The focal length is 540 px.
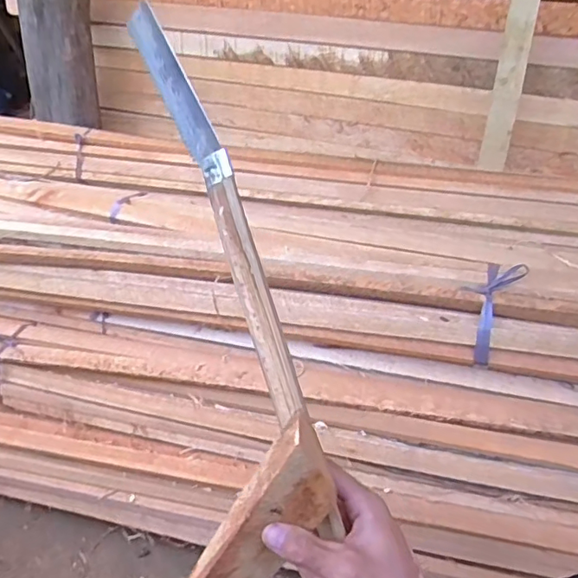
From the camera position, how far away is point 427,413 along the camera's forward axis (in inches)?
29.36

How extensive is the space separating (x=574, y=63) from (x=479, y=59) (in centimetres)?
17.7

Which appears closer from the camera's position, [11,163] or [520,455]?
[520,455]

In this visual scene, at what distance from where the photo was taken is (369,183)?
981 millimetres

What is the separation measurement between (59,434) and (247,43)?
910 millimetres

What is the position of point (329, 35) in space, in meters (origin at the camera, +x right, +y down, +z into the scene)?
(0.088, -0.547, 1.144)

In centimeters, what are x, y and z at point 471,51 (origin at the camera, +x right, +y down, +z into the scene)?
(36.4, -47.3, 103.6)

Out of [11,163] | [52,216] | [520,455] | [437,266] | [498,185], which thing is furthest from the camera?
[11,163]

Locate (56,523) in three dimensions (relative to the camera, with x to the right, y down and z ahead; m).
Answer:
(-0.410, 0.416, 0.999)

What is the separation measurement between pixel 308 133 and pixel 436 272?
601 millimetres

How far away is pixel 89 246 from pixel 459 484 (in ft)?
2.350

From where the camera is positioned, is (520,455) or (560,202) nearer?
(520,455)

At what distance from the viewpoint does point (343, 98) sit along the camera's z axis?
1.179m

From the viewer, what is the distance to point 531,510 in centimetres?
69.9

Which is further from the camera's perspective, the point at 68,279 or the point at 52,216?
the point at 52,216

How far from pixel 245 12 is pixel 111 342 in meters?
0.782

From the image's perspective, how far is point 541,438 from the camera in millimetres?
688

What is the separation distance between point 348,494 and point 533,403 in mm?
453

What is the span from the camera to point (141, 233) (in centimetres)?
96.2

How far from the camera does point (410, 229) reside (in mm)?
944

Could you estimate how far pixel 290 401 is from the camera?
0.418m

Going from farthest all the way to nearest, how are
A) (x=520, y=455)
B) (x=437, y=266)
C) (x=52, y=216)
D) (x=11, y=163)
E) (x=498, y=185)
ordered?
(x=11, y=163) → (x=52, y=216) → (x=498, y=185) → (x=437, y=266) → (x=520, y=455)

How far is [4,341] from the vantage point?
0.992m
